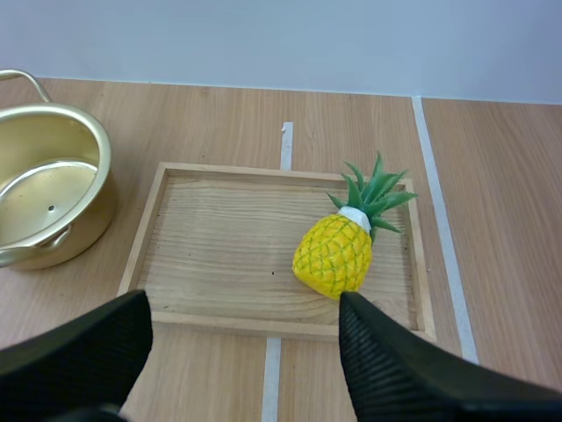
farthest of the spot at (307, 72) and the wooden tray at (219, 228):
The spot at (307, 72)
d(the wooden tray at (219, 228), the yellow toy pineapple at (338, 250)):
13 cm
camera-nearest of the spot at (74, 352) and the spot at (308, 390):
The spot at (74, 352)
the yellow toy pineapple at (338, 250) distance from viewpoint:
26 cm
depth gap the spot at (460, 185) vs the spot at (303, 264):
11 cm
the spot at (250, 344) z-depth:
29 cm
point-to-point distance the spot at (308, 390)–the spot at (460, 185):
27 cm
